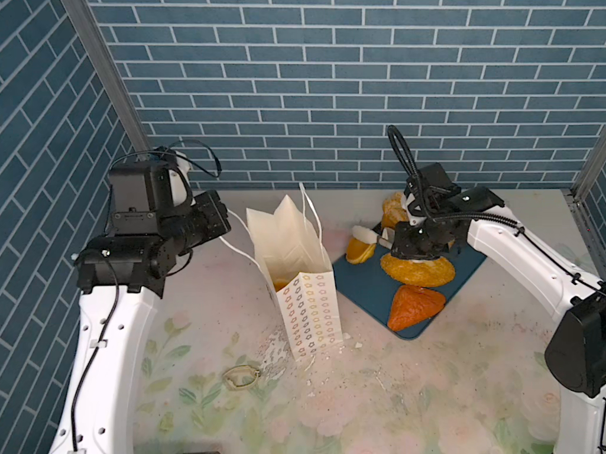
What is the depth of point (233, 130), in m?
1.133
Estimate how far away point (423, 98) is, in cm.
106.1
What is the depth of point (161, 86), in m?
1.038
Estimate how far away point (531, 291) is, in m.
0.576
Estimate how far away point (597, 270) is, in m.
1.094
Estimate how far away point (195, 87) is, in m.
1.038
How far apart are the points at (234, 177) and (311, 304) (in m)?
0.588
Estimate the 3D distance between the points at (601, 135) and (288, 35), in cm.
82.9
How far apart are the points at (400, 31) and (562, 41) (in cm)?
35.6
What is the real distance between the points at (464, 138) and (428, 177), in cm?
49.4
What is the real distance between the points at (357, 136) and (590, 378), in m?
0.809
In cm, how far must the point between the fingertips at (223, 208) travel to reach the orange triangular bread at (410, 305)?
45.7
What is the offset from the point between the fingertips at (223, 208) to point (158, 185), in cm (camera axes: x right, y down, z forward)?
-1.6, -1.7, -20.4
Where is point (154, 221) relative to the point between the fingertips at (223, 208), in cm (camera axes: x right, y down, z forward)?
-1.3, 2.6, -22.0
